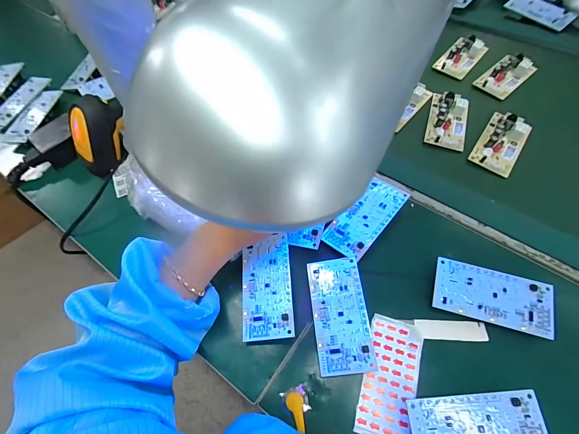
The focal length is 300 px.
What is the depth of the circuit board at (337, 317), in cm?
31.8
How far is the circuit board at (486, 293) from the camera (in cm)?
31.6
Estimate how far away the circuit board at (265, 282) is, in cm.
34.0
